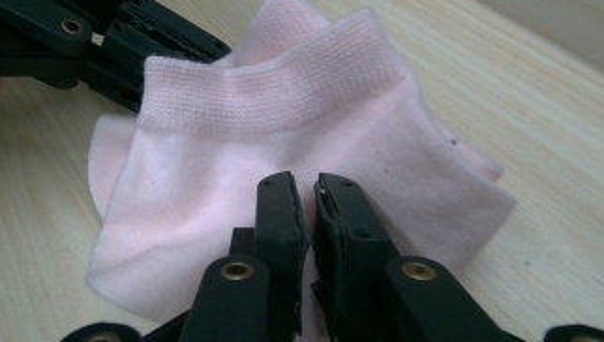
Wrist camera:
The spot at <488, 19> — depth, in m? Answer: It's 0.150 meters away.
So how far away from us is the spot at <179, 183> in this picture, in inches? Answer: The camera is 3.8 inches from the spot at <179, 183>.
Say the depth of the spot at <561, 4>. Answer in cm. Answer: About 14.9 centimeters.
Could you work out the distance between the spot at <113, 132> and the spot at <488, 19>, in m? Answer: 0.133 meters or so.
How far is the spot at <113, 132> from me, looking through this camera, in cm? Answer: Looks like 12.0 centimeters.
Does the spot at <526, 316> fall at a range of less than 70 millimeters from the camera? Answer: no
